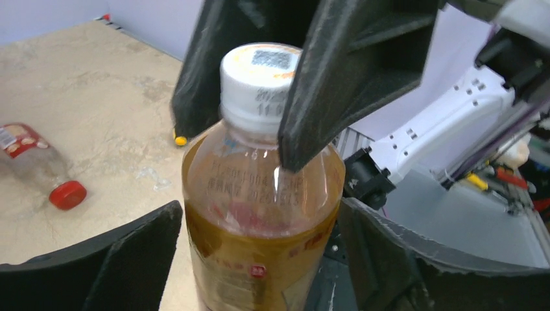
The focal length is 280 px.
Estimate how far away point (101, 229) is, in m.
0.384
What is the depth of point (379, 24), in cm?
8.7
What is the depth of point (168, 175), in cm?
48.0
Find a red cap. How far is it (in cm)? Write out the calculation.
Pixel: (67, 194)
Opposite edges: (60, 185), (75, 205)
Size in pixels = √((75 - 60)² + (205 - 185)²) = 25 px
Physical size ≈ 3.5 cm
Distance = focal length · physical size / size in pixels = 280 · 3.5 / 25 = 39.2 cm
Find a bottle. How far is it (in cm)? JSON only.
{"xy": [35, 162], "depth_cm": 37.2}
